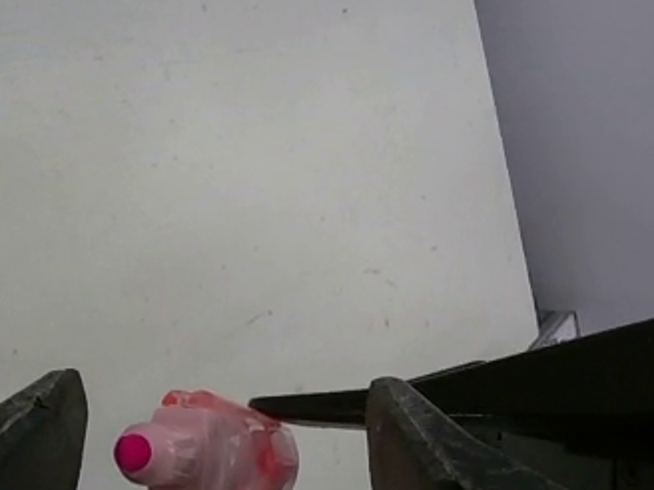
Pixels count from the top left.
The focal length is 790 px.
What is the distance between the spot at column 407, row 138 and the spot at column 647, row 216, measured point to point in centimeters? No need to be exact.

26

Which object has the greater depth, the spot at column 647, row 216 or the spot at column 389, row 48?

spot at column 647, row 216

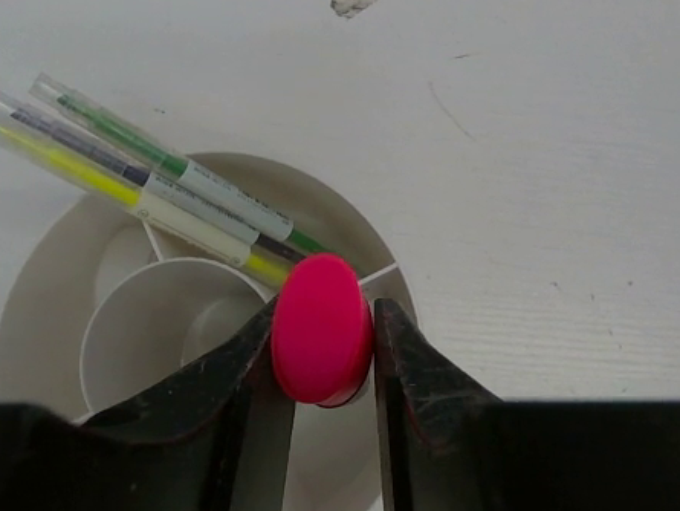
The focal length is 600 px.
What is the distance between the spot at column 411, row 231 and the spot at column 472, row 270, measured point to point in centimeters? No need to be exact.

4

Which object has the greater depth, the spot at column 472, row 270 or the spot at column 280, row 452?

spot at column 472, row 270

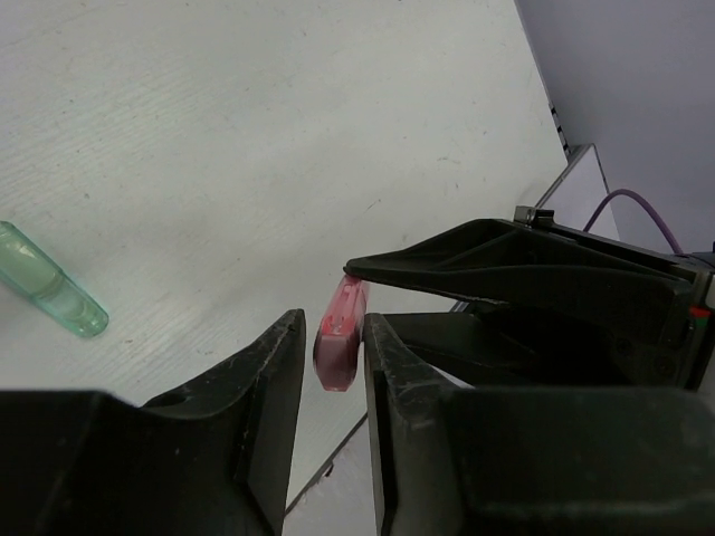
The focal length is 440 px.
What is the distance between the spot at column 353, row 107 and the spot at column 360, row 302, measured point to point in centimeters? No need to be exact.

28

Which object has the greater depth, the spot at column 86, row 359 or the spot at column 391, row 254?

spot at column 86, row 359

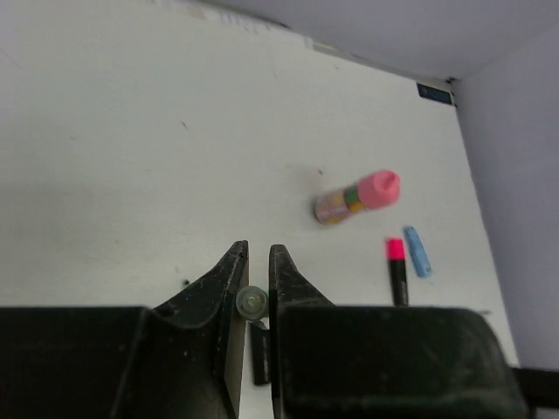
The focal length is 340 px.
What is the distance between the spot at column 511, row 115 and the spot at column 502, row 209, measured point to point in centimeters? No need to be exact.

19

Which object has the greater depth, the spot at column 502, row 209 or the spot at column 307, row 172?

spot at column 502, row 209

